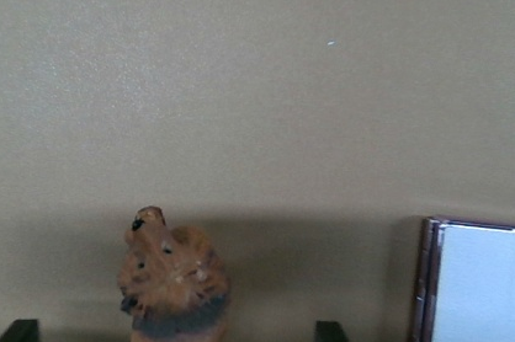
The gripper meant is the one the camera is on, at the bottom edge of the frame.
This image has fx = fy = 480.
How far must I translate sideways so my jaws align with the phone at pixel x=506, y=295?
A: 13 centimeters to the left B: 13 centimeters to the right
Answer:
B
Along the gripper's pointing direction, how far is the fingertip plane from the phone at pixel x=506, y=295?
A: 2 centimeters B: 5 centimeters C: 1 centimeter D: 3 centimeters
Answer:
D
